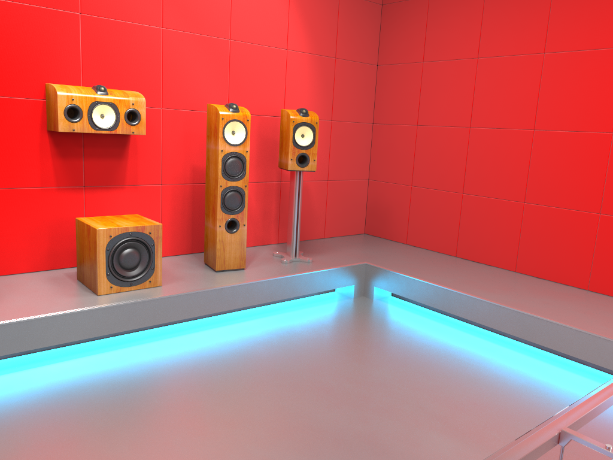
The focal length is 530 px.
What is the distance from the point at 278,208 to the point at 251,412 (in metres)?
2.21

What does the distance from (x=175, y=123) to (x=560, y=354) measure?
9.05 feet

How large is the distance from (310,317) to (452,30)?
2.43m

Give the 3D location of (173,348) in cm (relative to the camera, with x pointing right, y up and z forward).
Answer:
(-70, -62, 279)

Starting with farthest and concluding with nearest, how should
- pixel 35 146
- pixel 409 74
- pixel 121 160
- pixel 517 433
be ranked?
1. pixel 409 74
2. pixel 121 160
3. pixel 35 146
4. pixel 517 433

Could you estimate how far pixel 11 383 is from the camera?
2.34m

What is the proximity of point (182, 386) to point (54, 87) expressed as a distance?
175 centimetres

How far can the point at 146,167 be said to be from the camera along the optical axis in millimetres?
3470

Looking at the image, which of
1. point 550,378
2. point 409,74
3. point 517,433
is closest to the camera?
point 517,433

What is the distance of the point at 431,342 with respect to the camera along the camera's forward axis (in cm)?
307

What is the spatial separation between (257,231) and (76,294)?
1.61m

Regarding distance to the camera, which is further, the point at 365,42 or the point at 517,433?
the point at 365,42

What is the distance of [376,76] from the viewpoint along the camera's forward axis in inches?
183

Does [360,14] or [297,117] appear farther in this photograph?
[360,14]

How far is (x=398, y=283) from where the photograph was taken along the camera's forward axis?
11.8ft

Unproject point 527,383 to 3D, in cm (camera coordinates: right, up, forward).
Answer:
(109, -76, 262)

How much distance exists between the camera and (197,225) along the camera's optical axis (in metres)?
3.78

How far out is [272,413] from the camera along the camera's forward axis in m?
2.21

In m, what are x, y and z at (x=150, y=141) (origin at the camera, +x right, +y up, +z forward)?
(-1.01, 0.57, 3.45)

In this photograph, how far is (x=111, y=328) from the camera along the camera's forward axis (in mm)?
2677

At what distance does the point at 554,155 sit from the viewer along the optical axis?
352 centimetres

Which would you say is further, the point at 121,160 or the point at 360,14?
the point at 360,14

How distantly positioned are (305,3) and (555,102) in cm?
194
